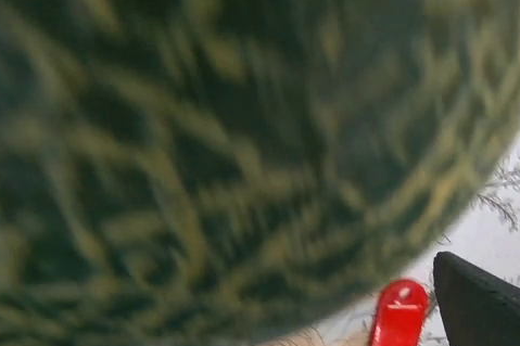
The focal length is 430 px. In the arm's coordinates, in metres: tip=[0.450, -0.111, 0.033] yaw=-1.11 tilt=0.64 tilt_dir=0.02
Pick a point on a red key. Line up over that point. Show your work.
Red key: at (405, 298)
Spot straight below the gripper: (296, 246)
Gap right in the image ≈ 0.047 m
Gap up in the image ≈ -0.030 m
Image right, in the arm's axes = (cos(yaw), sin(yaw)) = (cos(-1.11), sin(-1.11)) = (0.445, -0.896)
Image up, in the arm's axes = (-sin(yaw), cos(yaw)) = (0.896, 0.445)
Move = gap right × image right + gap up × image up = 0.047 × (0.445, -0.896) + (-0.030) × (0.896, 0.445) = (-0.006, -0.055) m
New position = tip + move = (0.450, -0.111) + (-0.006, -0.055) = (0.444, -0.166) m
Length of the move = √((-0.006)² + (-0.055)²) = 0.055 m
Lined up before the move (within 0.02 m)? 0.055 ≥ 0.02, so no
